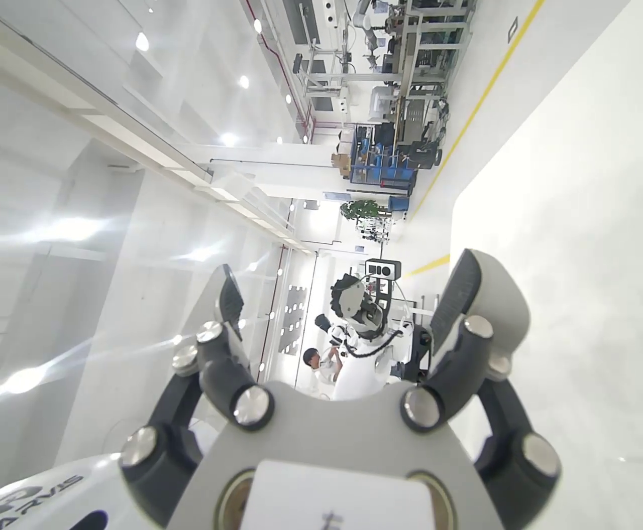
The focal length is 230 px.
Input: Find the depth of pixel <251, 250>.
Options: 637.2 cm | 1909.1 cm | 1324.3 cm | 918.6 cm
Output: 637.2 cm
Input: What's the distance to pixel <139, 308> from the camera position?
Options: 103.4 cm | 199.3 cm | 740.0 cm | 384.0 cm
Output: 384.0 cm
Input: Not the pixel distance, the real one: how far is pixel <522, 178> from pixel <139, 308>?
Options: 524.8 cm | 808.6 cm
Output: 524.8 cm
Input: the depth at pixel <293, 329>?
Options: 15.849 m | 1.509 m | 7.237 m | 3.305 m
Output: 7.237 m
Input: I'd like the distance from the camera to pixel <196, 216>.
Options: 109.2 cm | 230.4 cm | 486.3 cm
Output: 486.3 cm
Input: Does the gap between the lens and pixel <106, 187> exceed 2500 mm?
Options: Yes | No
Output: Yes
